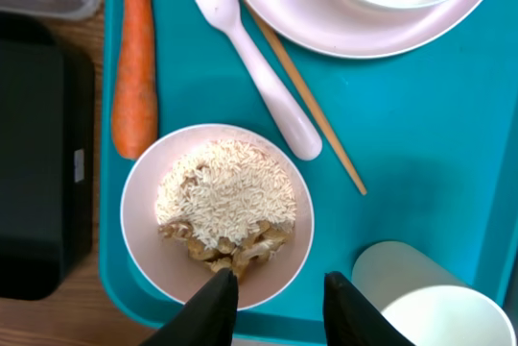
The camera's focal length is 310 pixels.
Operator: Which vertical line of a 3x3 composition grid lies closer to the orange carrot: left or right?
Robot: left
Operator: After a pan to centre the orange carrot that stops halfway, on which side of centre does the orange carrot remain, left or right?
Robot: left
